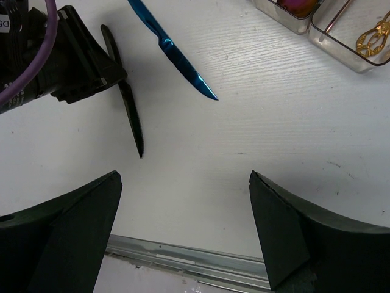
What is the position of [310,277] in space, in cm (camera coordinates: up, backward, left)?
(-4.0, -7.3, -3.6)

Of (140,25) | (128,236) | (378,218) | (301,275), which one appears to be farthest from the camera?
(128,236)

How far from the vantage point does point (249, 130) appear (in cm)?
31.8

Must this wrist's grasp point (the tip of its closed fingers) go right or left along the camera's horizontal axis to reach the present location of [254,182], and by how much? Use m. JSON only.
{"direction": "right", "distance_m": 0.041}

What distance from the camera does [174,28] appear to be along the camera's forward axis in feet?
1.089

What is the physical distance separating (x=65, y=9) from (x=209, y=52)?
0.573 ft

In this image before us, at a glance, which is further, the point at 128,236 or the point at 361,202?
the point at 128,236

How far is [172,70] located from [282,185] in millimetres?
220

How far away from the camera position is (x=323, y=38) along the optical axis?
0.835 ft

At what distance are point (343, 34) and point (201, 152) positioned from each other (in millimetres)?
222

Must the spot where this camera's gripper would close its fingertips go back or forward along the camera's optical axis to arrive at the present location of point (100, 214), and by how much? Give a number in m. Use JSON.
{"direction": "back", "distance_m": 0.033}

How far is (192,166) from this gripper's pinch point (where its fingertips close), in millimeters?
212

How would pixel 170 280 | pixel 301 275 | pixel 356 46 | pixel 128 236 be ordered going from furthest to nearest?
1. pixel 128 236
2. pixel 170 280
3. pixel 356 46
4. pixel 301 275

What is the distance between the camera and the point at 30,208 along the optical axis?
0.277 ft

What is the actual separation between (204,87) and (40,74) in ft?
0.631

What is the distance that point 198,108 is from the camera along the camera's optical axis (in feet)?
1.116

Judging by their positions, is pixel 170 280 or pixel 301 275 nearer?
pixel 301 275

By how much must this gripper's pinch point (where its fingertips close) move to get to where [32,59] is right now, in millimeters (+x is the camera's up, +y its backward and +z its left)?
(102, -74, 148)

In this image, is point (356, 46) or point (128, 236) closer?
point (356, 46)

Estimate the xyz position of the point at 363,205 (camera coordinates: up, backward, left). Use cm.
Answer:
(-6.6, -28.2, -20.0)

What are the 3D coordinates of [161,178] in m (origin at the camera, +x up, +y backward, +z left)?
(-0.045, -0.387, 0.055)

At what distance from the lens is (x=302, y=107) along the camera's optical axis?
288 mm

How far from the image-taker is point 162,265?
0.429 metres

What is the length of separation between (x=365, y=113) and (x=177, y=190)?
26.8cm

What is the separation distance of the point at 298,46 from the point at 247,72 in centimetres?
6.5

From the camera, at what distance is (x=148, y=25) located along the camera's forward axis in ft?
1.127

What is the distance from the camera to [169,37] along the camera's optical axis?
33.7cm
